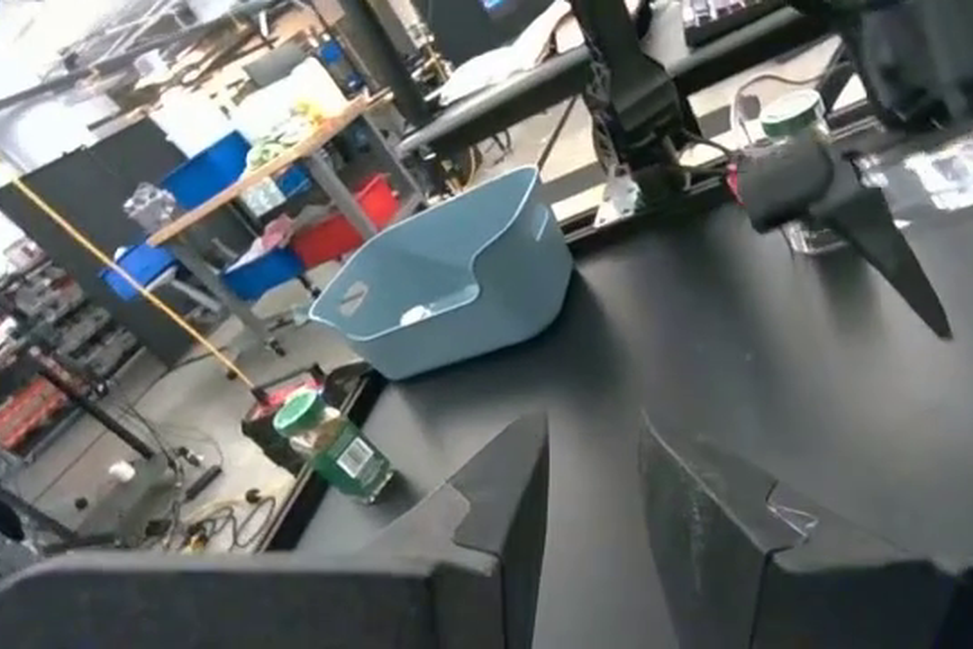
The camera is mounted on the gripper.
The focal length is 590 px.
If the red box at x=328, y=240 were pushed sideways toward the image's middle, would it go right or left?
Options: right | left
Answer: right
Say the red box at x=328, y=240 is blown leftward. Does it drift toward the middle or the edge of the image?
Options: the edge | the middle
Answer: the edge
